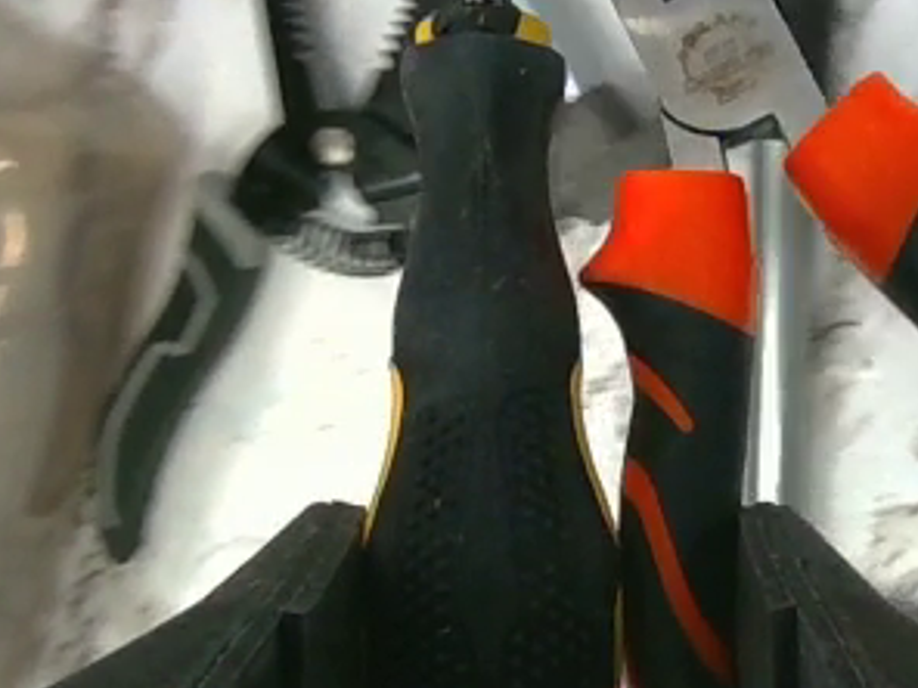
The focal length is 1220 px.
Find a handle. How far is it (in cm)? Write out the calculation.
Pixel: (488, 522)
Edge pixels: (386, 463), (587, 463)
Apparent size = 587 − 386 = 201 px
True size ≈ 2.2 cm
Distance from the camera = focal length × true size ÷ apparent size = 1220 × 2.2 ÷ 201 = 13.4 cm
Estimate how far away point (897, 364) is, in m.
0.239
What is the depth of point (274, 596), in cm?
11.1
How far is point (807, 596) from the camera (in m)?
0.109
